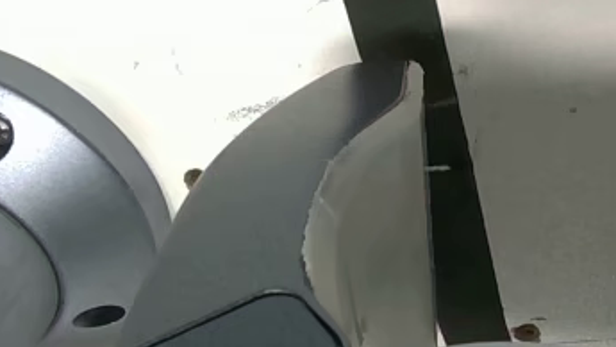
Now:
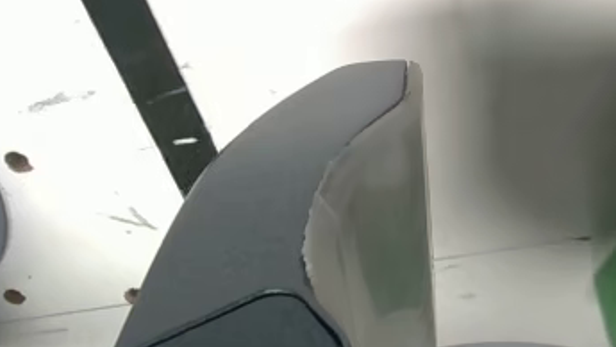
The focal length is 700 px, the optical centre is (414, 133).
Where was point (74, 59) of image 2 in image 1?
[306, 53]
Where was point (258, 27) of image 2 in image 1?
[580, 22]
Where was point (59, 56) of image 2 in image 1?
[287, 47]
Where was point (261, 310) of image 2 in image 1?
on the gripper
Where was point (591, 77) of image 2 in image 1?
out of view
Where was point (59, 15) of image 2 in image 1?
out of view
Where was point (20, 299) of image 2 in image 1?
hidden
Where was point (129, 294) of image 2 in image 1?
out of view
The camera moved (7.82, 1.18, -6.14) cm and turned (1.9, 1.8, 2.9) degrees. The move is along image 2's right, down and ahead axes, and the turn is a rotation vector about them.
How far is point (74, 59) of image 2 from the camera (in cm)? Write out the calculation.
Same point in image 1: (306, 53)
Lens distortion: small
With the camera's turn undone = (306, 53) rotated by (-1.9, -1.8, -2.9) degrees = (280, 82)
Disparity in x = 280 − 74 = 206 px
Pixels from centre = 280 − 414 = -134 px
Depth = (focal length × move right − pixels from centre × move ahead) ÷ disparity = (700 × 7.82 − (-134) × (-6.14)) ÷ 206 = (5474 − 822.76) ÷ 206 = 4651.24 ÷ 206 = 22.6 cm
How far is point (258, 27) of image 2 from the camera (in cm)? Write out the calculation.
Same point in image 1: (580, 22)
Lens distortion: small
With the camera's turn undone = (580, 22) rotated by (-1.9, -1.8, -2.9) degrees = (551, 39)
Disparity in x = 551 − 258 = 293 px
Pixels from centre = 551 − 414 = 137 px
Depth = (focal length × move right − pixels from centre × move ahead) ÷ disparity = (700 × 7.82 − 137 × (-6.14)) ÷ 293 = (5474 − (-841.18)) ÷ 293 = 6315.18 ÷ 293 = 21.6 cm
